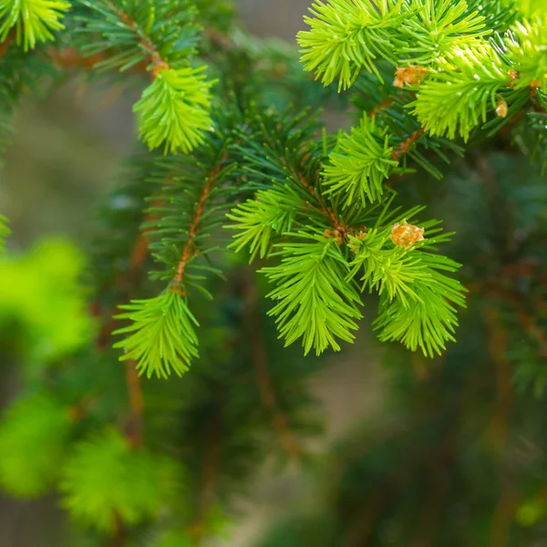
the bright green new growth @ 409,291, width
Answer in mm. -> 35 mm or so.
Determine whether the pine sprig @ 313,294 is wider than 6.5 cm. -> no
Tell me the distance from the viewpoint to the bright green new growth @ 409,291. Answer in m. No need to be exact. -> About 0.29 m.
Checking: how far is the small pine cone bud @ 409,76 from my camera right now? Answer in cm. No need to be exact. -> 30 cm.
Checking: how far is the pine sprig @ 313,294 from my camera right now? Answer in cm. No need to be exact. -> 30 cm or so.
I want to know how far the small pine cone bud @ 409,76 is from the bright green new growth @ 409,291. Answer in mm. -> About 74 mm.
